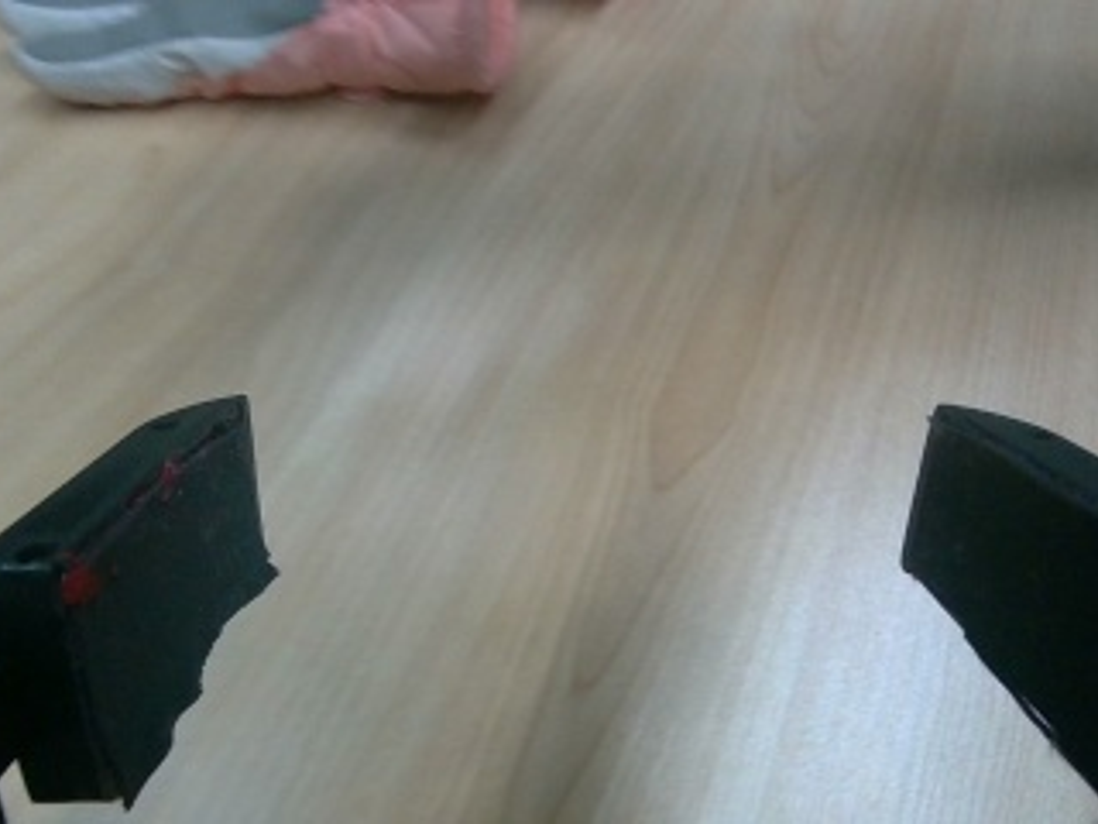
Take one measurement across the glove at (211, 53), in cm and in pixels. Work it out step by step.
Actual size ≈ 18.9 cm
Opposite edges: (15, 53), (512, 53)
Size in the image = 512 - 15 = 497 px
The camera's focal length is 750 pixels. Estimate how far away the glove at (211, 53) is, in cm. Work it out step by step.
Distance from the camera = focal length · actual size / size in the image = 750 · 18.9 / 497 = 28.5 cm
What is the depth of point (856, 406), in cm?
22.0
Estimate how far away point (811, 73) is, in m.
0.301
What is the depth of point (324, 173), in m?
0.275
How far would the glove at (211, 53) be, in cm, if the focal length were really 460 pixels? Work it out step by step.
Distance from the camera = focal length · actual size / size in the image = 460 · 18.9 / 497 = 17.5 cm
